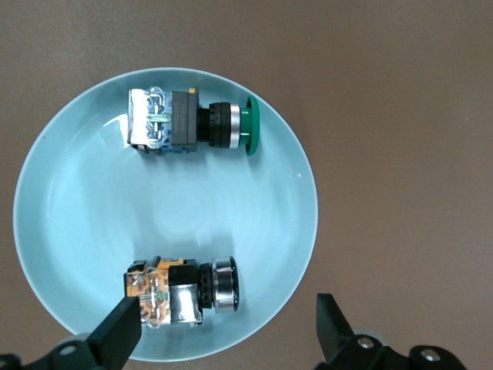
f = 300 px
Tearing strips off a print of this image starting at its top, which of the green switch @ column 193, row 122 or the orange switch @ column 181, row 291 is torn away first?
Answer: the green switch
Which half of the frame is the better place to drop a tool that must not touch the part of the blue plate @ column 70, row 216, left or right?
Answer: right
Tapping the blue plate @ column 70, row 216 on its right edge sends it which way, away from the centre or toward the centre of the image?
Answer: away from the centre
